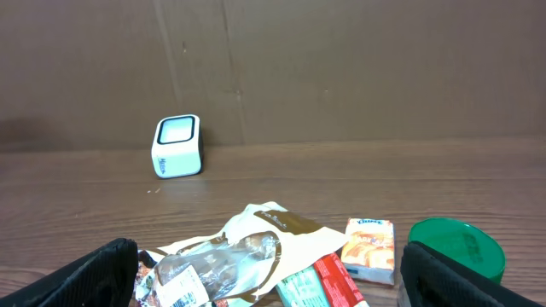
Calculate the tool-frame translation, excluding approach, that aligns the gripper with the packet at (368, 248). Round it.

In the gripper frame, pointing the fingers straight at the packet at (368, 248) calls for a shift of 4 in right and 6 in down.

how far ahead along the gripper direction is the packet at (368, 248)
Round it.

Around 6 in to go.

